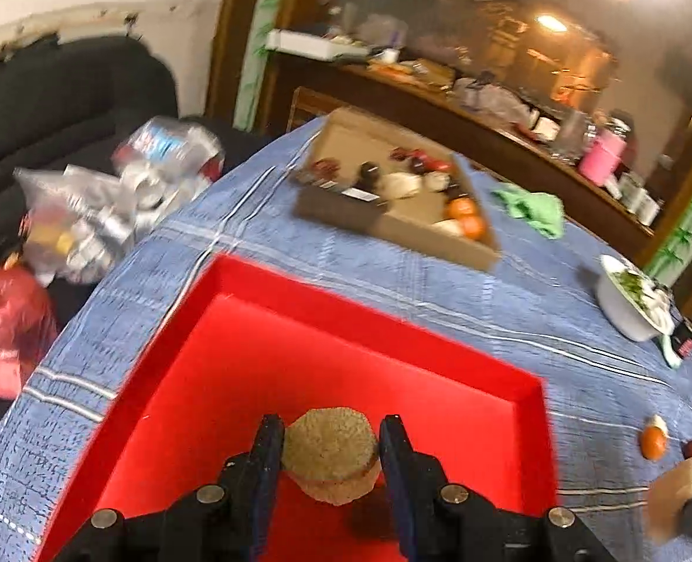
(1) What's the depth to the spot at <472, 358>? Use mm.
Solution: That's 218mm.
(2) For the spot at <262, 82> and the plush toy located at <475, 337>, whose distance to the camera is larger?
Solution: I can't tell, because I don't see any plush toy.
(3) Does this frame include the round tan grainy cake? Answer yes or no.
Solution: Yes.
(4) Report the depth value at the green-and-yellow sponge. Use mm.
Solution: This photo doesn't show any green-and-yellow sponge.
